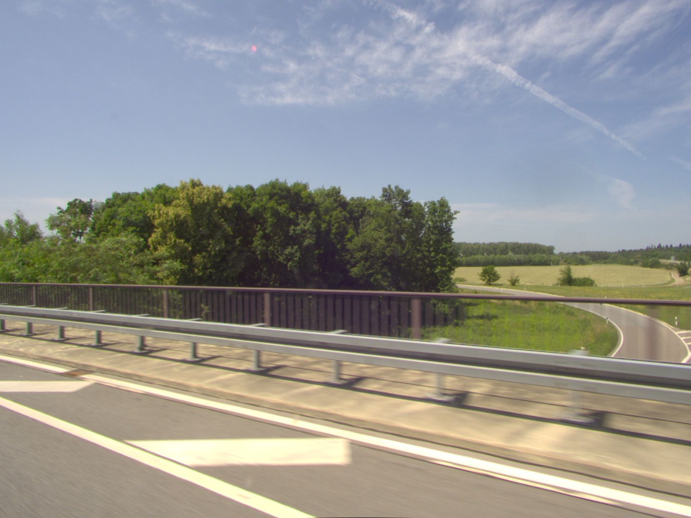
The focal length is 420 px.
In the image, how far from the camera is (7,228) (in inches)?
1042

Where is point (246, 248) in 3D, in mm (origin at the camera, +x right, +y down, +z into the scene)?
(-8283, -848, 36024)

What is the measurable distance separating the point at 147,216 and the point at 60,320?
105 ft

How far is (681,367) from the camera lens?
30.7m

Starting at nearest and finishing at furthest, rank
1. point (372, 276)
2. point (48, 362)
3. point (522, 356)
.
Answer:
1. point (48, 362)
2. point (522, 356)
3. point (372, 276)

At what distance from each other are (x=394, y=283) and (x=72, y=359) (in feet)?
141

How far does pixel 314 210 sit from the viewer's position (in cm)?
4030

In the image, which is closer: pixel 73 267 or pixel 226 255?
pixel 73 267

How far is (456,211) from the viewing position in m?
55.0

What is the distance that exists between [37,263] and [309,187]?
2686cm

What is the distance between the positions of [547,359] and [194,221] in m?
29.1

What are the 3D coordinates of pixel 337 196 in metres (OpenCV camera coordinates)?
(-0.86, -7.15, 50.20)

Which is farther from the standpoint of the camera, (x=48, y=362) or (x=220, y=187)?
(x=220, y=187)

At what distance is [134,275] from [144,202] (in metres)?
26.8

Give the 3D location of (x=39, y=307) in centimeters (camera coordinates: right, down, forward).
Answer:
(-667, 102, 947)

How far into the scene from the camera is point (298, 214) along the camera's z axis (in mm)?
37245

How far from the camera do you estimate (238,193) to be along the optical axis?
37285 mm

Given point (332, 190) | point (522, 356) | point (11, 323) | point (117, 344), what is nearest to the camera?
point (117, 344)

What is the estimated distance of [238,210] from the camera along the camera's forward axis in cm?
3603

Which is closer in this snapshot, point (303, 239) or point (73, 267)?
point (73, 267)

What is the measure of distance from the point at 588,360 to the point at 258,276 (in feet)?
93.4

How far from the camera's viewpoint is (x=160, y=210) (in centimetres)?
3524

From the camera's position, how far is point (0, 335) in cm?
930
